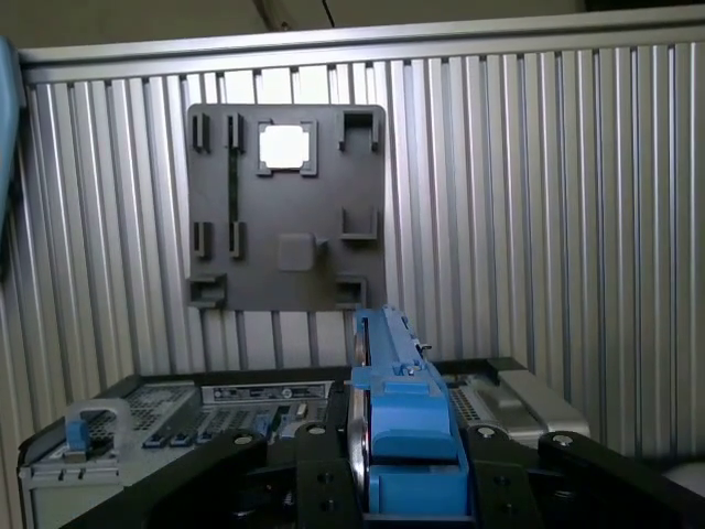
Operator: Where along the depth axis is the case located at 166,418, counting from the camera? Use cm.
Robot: 37.8 centimetres
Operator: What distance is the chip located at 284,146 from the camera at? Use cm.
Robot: 44.1 centimetres
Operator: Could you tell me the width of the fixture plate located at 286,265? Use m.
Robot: 0.203 metres
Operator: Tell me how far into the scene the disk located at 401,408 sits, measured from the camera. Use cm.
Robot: 11.2 centimetres
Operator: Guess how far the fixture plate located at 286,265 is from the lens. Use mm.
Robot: 324 millimetres
